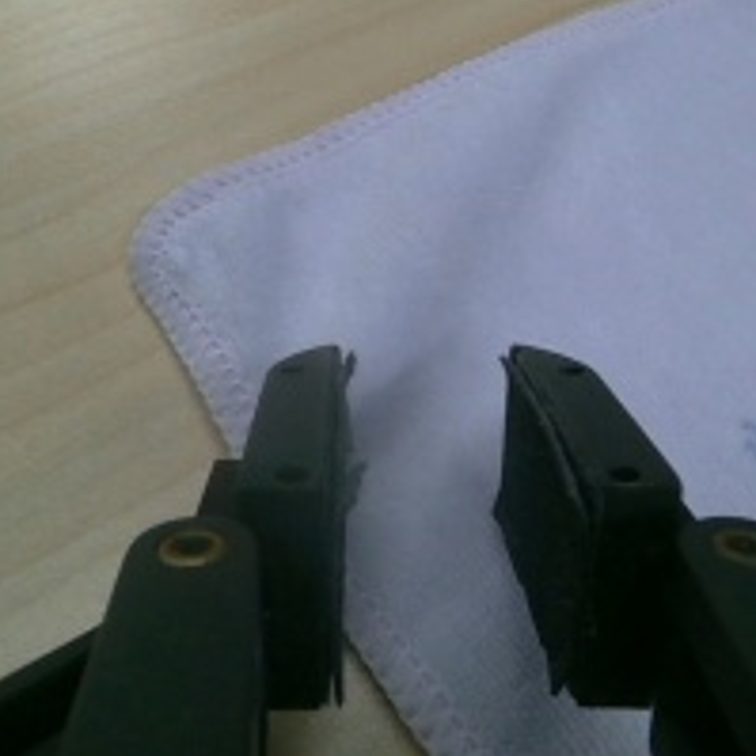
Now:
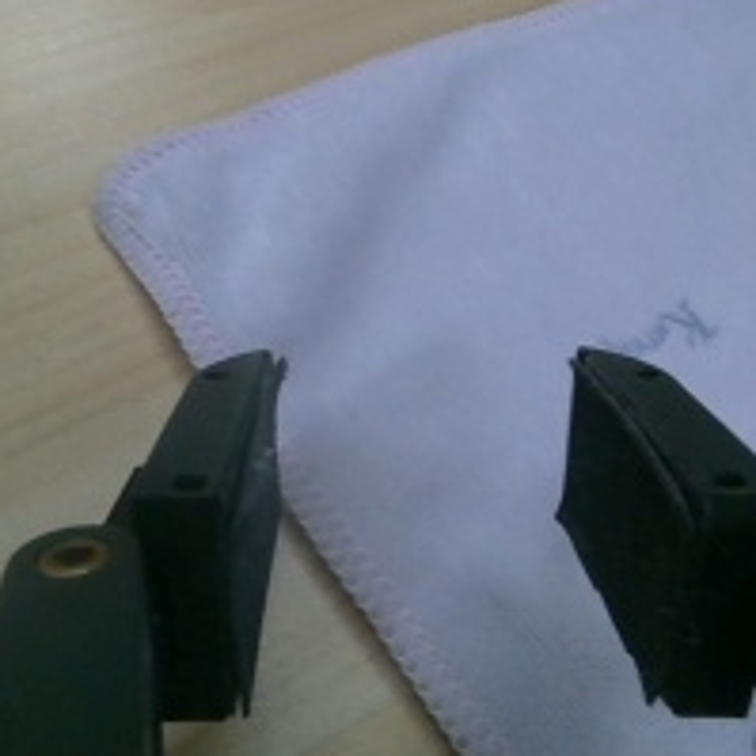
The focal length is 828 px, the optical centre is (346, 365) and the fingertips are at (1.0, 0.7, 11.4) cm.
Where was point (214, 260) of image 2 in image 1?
[270, 336]
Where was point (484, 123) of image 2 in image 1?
[594, 141]
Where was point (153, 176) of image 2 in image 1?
[202, 224]
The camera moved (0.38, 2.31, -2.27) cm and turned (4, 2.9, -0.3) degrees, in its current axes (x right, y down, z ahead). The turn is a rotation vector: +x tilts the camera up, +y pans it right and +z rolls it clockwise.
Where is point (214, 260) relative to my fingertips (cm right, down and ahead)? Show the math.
In image 1: (270, 336)
Lens distortion: small
Corrected for the turn = (270, 336) rotated by (-4, -2.9, 0.3) degrees = (227, 393)
Parallax in y = 393 − 260 = 133 px
Pixels from centre = 393 − 365 = 28 px
Depth = (focal length × move down − pixels from centre × move ahead) / parallax = (828 × 2.31 − 28 × (-2.27)) / 133 = (1912.68 − (-63.56)) / 133 = 1976.24 / 133 = 14.9 cm
Right of the camera = (x − centre x) × depth / focal length = (214 − 346) × 14.9 / 828 = -2.4 cm
Down from the camera = (y − centre y) × depth / focal length = (260 − 365) × 14.9 / 828 = -1.9 cm
Offset = (right, down, depth) − fingertips = (-2.4, -1.9, 14.9) − (1.0, 0.7, 11.4) = (-3.4, -2.6, 3.5) cm
Is that point where the fingertips would close? no
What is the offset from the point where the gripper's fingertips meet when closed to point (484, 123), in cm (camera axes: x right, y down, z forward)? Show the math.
In image 1: (594, 141)
Lens distortion: small
Corrected for the turn = (594, 141) rotated by (-4, -2.9, 0.3) degrees = (546, 206)
Parallax in y = 206 − 123 = 83 px
Pixels from centre = 206 − 365 = -159 px
Depth = (focal length × move down − pixels from centre × move ahead) / parallax = (828 × 2.31 − (-159) × (-2.27)) / 83 = (1912.68 − 360.93) / 83 = 1551.75 / 83 = 18.7 cm
Right of the camera = (x − centre x) × depth / focal length = (484 − 346) × 18.7 / 828 = 3.1 cm
Down from the camera = (y − centre y) × depth / focal length = (123 − 365) × 18.7 / 828 = -5.5 cm
Offset = (right, down, depth) − fingertips = (3.1, -5.5, 18.7) − (1.0, 0.7, 11.4) = (2.1, -6.2, 7.3) cm
Is that point where the fingertips would close? no
